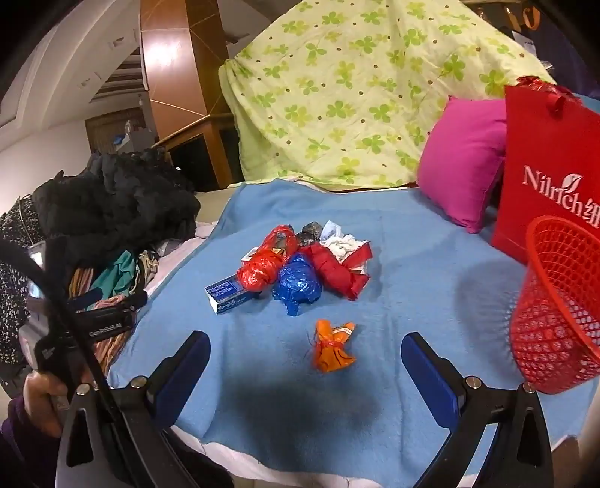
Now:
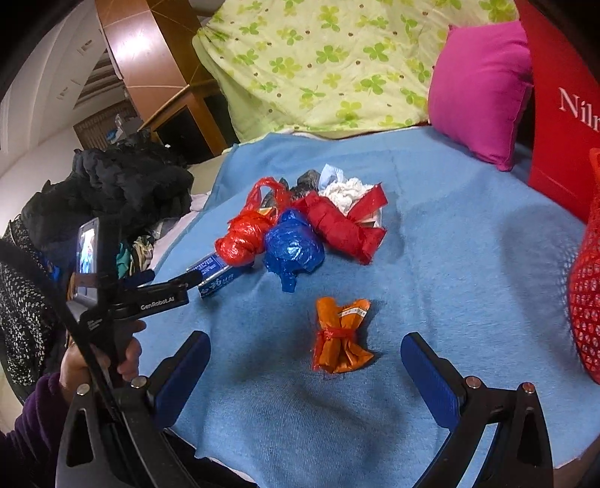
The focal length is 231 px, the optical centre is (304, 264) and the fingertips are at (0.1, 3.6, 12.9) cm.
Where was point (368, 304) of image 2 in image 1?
[353, 326]
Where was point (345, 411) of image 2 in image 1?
[335, 399]
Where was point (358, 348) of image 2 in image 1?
[346, 354]
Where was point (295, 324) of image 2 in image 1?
[297, 338]
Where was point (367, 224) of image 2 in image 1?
[356, 271]
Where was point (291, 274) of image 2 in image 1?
[296, 302]
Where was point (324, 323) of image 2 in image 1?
[322, 336]
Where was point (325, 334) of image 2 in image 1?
[323, 343]
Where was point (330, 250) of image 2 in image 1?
[326, 288]
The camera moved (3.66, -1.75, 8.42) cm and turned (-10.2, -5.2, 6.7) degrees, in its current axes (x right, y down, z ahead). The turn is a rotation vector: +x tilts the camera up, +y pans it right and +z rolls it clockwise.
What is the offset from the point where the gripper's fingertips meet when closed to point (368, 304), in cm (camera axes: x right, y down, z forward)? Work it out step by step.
In image 1: (353, 326)
Lens distortion: small
With the camera's turn undone = (353, 326) rotated by (10.2, 5.2, -6.7) degrees = (378, 277)
Parallax in y = 277 − 304 = -27 px
Pixels from centre = 277 − 264 = 13 px
Depth = (focal length × move down − pixels from centre × move ahead) ÷ parallax = (231 × (-1.75) − 13 × 8.42) ÷ (-27) = (-404.25 − 109.46) ÷ (-27) = -513.71 ÷ (-27) = 19.0 cm
Right of the camera ≈ 5.5 cm
Down from the camera ≈ 3.4 cm
From the fingertips = (right, down, depth) − fingertips = (5.5, 3.4, 19.0) − (0.1, 3.6, 12.9) = (5.4, -0.2, 6.1) cm
Between the fingers? no
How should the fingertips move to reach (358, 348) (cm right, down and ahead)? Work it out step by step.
In image 1: (346, 354)
Lens distortion: small
With the camera's turn undone = (346, 354) rotated by (10.2, 5.2, -6.7) degrees = (373, 304)
Parallax in y = 304 − 348 = -44 px
Pixels from centre = 304 − 264 = 40 px
Depth = (focal length × move down − pixels from centre × move ahead) ÷ parallax = (231 × (-1.75) − 40 × 8.42) ÷ (-44) = (-404.25 − 336.8) ÷ (-44) = -741.05 ÷ (-44) = 16.8 cm
Right of the camera ≈ 4.2 cm
Down from the camera ≈ 6.5 cm
From the fingertips = (right, down, depth) − fingertips = (4.2, 6.5, 16.8) − (0.1, 3.6, 12.9) = (4.1, 2.9, 3.9) cm
Between the fingers? no
